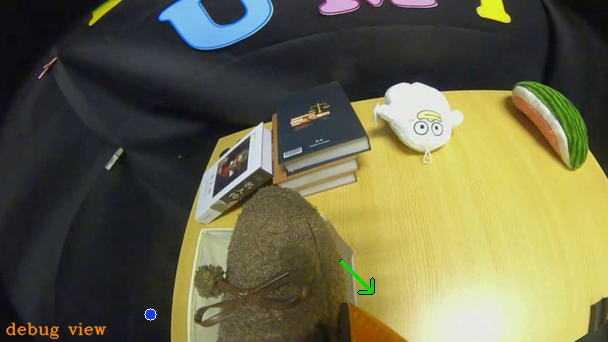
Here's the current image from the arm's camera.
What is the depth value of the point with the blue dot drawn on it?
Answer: about 56 cm
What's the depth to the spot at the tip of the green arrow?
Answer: about 32 cm
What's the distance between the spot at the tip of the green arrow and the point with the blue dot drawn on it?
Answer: about 79 cm
